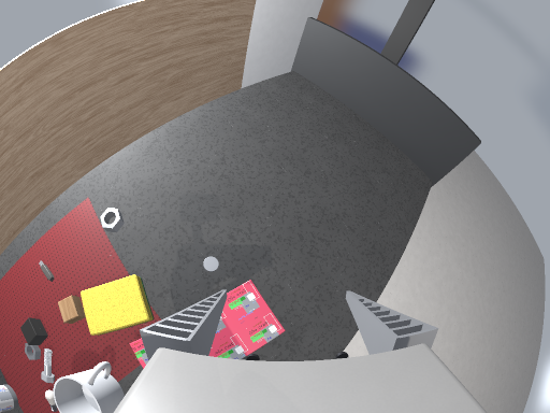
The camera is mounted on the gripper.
Between the sponge @ (116, 305) and the spot at pixel (170, 233), what's the distance (meters)? Reply in plain English. -> In the real scene, the sponge @ (116, 305) and the spot at pixel (170, 233) are separated by 0.156 m, point to point.
Next: the mug @ (100, 386) or the plug @ (46, 271), which is closer to the camera? Reply in plain English. -> From the camera's viewpoint, the closer of the mug @ (100, 386) and the plug @ (46, 271) is the mug.
I need to know if the nut @ (109, 216) is closer than 0.2 m to the camera. (yes/no) -> No
I'd like to know which is nearer the camera: the spot at pixel (454, 247) or the block @ (71, 310). Reply in plain English. -> Weighing the spot at pixel (454, 247) against the block @ (71, 310) for camera distance, the nearer is the block @ (71, 310).
